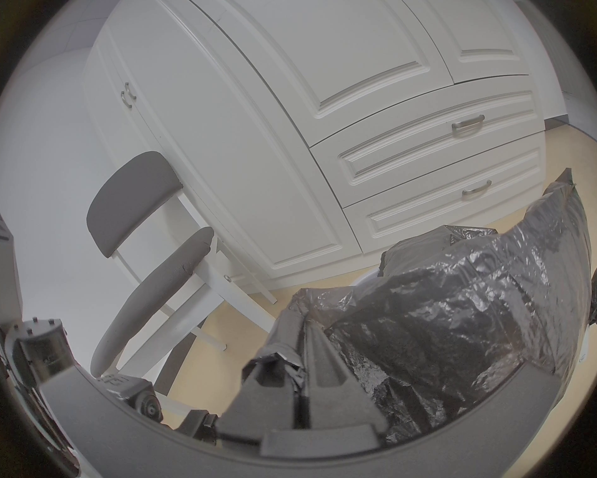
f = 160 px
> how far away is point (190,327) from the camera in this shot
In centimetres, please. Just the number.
20.5
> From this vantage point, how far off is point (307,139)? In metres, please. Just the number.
0.349
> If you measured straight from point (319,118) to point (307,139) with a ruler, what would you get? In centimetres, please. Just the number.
5.7
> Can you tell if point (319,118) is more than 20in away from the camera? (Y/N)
N
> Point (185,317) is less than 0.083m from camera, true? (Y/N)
N
